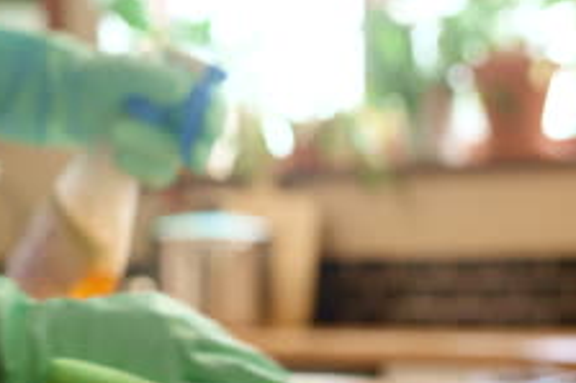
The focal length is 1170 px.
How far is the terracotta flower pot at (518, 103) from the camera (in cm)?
250.0
